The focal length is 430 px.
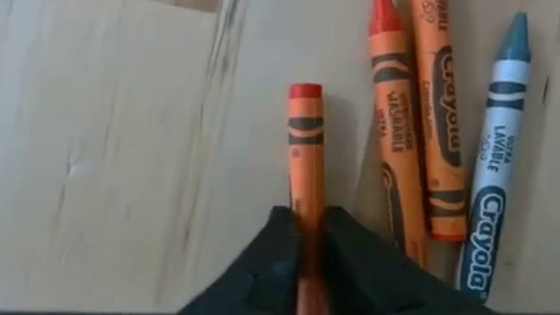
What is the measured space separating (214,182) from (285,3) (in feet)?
0.152

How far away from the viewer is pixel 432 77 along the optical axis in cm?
9.7

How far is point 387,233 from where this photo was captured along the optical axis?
0.103 meters

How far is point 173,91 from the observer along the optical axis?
0.103 meters

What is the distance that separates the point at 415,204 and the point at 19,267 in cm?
9.5

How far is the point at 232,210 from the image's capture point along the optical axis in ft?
0.340

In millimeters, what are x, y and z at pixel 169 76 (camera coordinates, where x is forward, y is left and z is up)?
(103, 26, 19)

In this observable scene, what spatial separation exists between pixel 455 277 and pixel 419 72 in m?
0.049

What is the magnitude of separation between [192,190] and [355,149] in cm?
4.0

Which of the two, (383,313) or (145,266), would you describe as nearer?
(383,313)

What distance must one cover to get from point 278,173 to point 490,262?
0.052 meters

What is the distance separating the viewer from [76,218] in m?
0.103

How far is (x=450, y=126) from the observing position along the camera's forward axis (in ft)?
0.320

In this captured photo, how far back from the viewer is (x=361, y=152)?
10.4 centimetres

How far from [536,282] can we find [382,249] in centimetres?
5.3

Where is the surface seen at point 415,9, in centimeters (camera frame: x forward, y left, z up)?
(9.8, -3.1, 3.4)

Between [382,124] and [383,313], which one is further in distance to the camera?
[382,124]

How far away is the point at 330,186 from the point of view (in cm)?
10.4

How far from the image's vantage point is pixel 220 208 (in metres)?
0.103

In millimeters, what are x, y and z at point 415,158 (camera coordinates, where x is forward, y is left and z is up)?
(99, -31, 0)

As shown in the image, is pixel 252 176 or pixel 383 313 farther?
pixel 252 176
